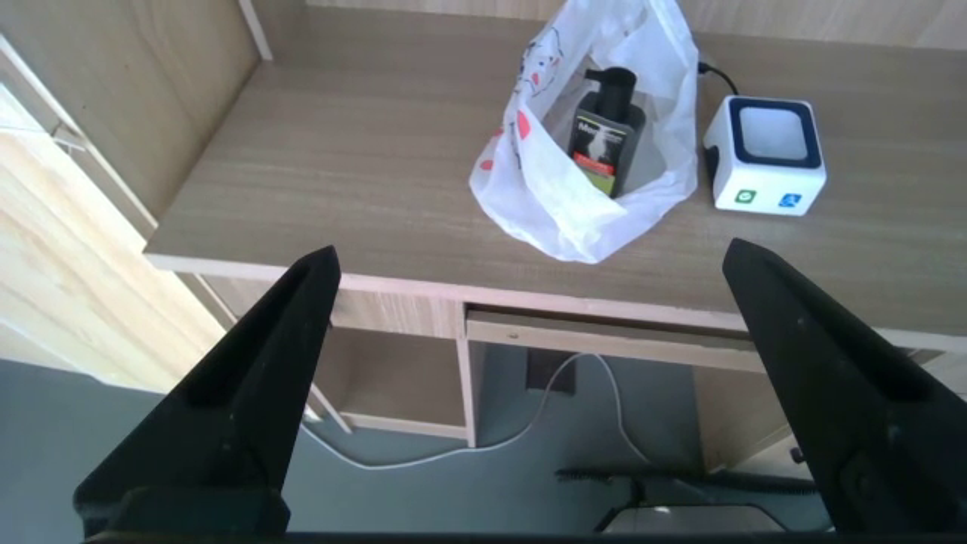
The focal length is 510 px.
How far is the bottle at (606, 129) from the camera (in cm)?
46.3
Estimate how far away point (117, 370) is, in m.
0.974
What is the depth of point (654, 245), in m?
0.489
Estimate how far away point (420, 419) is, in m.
0.972
